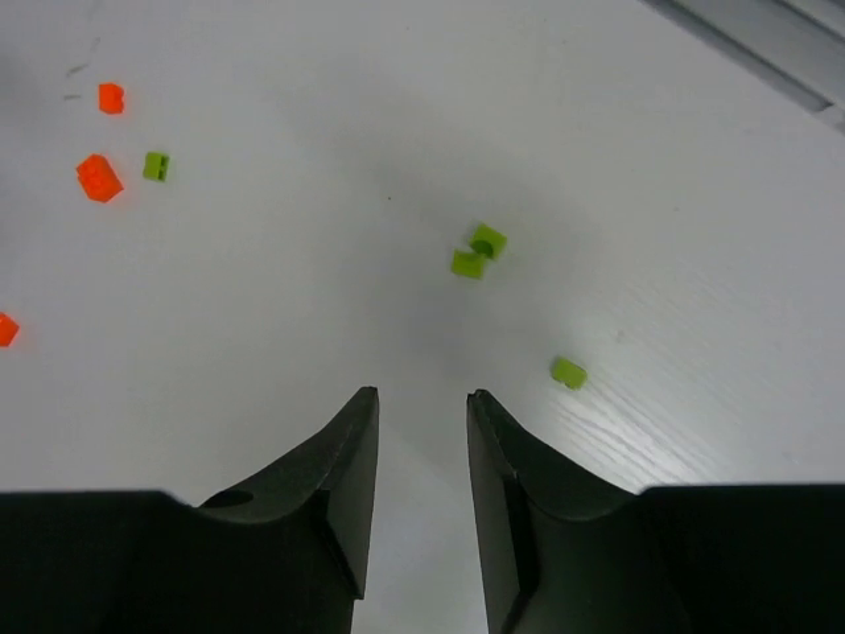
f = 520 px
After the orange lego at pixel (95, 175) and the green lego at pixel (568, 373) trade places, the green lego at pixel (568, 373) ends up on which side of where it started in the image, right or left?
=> left
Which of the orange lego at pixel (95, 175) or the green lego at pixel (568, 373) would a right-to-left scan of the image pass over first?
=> the green lego
